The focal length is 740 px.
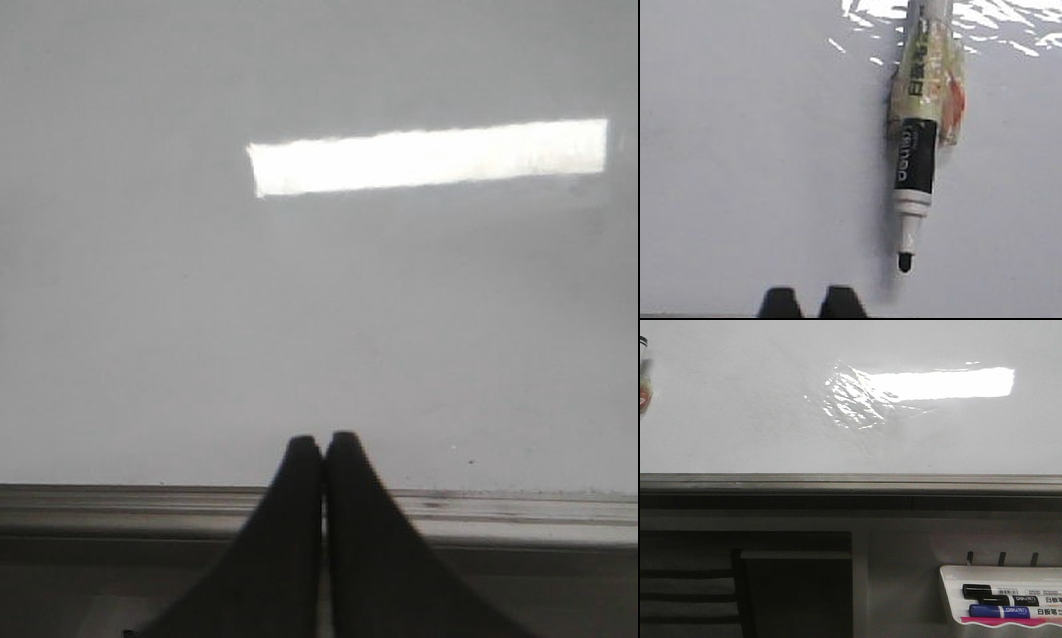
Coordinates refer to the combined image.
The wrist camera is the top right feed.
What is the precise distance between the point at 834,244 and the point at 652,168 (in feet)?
0.245

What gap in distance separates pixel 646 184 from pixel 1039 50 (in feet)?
0.554

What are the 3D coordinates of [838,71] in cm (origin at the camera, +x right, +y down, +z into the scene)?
(-0.5, -3.5, 30.0)

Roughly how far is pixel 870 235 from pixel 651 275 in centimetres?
8.3

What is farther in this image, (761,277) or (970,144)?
(970,144)

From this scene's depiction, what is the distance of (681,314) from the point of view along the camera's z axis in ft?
0.876

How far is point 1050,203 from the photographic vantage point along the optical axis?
303mm

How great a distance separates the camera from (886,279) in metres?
0.283

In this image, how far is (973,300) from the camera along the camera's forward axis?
288 mm

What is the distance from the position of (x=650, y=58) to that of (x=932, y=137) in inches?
4.55

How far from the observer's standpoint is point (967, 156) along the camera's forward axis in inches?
11.78

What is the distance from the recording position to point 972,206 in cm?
29.6

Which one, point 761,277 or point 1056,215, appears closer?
point 761,277

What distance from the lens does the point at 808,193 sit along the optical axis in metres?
0.286

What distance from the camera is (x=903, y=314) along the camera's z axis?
0.927 ft

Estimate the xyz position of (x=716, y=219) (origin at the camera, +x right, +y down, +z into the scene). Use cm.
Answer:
(-5.1, 2.2, 27.9)
